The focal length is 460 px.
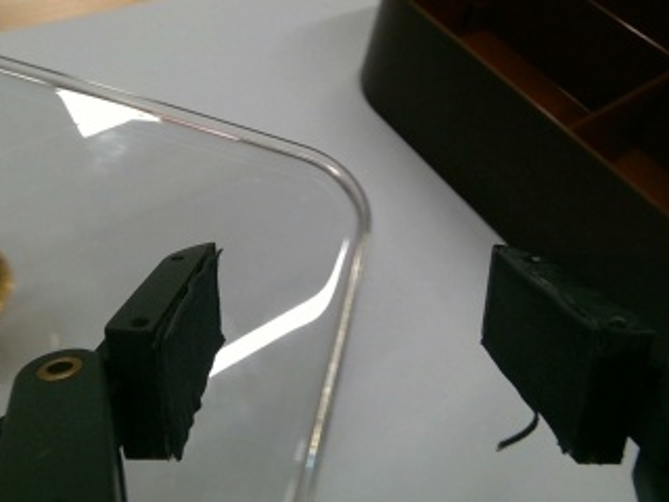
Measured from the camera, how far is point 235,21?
278 mm

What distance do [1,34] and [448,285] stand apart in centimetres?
26.9

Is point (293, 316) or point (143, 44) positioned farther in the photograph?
point (143, 44)

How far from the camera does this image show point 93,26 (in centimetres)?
25.2

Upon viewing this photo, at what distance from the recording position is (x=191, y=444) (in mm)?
152

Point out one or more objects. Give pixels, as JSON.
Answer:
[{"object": "clear lid", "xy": [130, 178]}]

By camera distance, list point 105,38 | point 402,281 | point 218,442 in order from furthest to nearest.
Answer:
point 105,38 > point 402,281 > point 218,442

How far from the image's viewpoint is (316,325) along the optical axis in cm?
18.4

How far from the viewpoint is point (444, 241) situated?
0.718 feet

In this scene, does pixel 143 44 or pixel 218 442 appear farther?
pixel 143 44

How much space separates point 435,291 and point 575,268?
0.060m

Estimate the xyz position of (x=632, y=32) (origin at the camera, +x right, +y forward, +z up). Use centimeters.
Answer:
(16.3, 25.5, 12.0)

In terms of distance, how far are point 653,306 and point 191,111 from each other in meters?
0.225

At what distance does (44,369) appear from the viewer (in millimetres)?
63

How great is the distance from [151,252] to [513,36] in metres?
0.269

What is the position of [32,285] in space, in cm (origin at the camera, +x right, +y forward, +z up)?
(-11.7, 16.9, -1.3)

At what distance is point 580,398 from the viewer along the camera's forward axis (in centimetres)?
7.1

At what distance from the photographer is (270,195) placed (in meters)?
0.213
